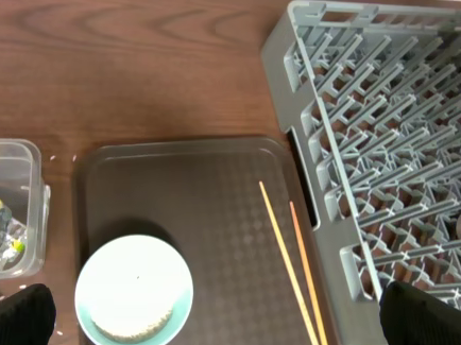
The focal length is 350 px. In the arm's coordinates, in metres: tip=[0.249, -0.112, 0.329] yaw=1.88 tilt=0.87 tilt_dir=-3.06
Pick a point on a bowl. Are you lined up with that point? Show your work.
Bowl: at (136, 256)
Spot straight below the gripper: (142, 311)
Error right in the picture ≈ -0.013 m
Error up in the picture ≈ 0.059 m
Picture right, in the arm's axes = (cos(yaw), sin(yaw)) = (cos(1.88), sin(1.88)) = (-0.304, 0.953)
Picture up, in the arm's axes = (-sin(yaw), cos(yaw)) = (-0.953, -0.304)
Move = error right × picture right + error up × picture up = -0.013 × (-0.304, 0.953) + 0.059 × (-0.953, -0.304) = (-0.052, -0.030) m
New position = tip + move = (0.249, -0.112) + (-0.052, -0.030) = (0.197, -0.142) m
Distance to move = √((-0.052)² + (-0.030)²) = 0.060 m
Lined up (within 0.02 m)? 0.060 ≥ 0.02, so no
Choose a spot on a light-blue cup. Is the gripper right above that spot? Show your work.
Light-blue cup: at (169, 257)
Spot straight below the gripper: (142, 311)
Error right in the picture ≈ 0.023 m
Error up in the picture ≈ 0.058 m
Picture right, in the arm's axes = (cos(yaw), sin(yaw)) = (cos(1.88), sin(1.88)) = (-0.304, 0.953)
Picture up, in the arm's axes = (-sin(yaw), cos(yaw)) = (-0.953, -0.304)
Move = error right × picture right + error up × picture up = 0.023 × (-0.304, 0.953) + 0.058 × (-0.953, -0.304) = (-0.062, 0.004) m
New position = tip + move = (0.249, -0.112) + (-0.062, 0.004) = (0.187, -0.108) m
Distance to move = √((-0.062)² + 0.004²) = 0.062 m
Lined up (within 0.02 m)? 0.062 ≥ 0.02, so no
